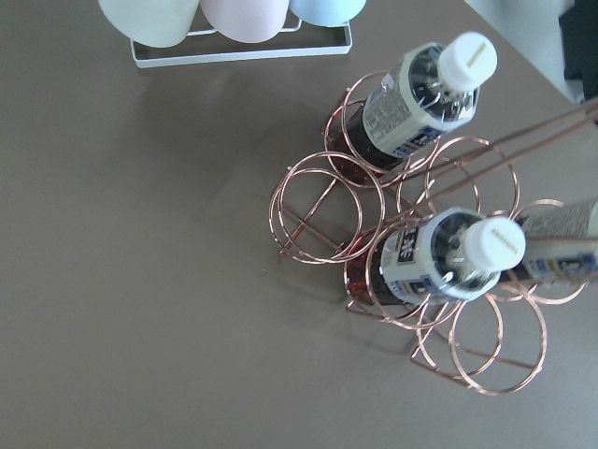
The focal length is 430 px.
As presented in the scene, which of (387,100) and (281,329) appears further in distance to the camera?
(281,329)

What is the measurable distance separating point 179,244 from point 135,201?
2.37 inches

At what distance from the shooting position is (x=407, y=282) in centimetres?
31.7

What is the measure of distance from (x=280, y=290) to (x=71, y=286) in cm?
19.9

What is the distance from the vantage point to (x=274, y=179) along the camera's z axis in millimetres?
455

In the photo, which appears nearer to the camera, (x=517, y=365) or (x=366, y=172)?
(x=366, y=172)

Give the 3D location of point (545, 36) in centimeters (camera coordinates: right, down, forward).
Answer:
(37.0, -28.8, 65.2)

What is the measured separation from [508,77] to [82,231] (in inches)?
19.75

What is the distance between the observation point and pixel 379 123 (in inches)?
13.27

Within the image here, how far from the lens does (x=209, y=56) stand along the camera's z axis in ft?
1.480

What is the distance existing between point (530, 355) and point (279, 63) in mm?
423

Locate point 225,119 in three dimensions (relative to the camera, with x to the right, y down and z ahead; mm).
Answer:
(-77, -112, 454)

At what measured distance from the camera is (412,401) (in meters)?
0.452

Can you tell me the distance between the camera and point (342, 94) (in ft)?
1.569

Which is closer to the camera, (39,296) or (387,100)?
(387,100)

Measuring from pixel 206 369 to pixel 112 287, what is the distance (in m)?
0.120

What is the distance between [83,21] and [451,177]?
0.422 meters

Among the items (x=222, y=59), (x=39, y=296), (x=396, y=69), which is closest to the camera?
(x=396, y=69)

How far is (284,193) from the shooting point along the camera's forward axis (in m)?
0.455

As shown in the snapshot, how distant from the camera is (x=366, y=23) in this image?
0.493 meters

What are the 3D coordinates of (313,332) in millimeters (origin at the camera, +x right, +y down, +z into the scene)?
(14, 107, 443)

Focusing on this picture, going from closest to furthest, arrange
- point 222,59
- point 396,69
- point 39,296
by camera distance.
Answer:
point 396,69 < point 39,296 < point 222,59

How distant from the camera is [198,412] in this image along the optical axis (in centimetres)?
41.5
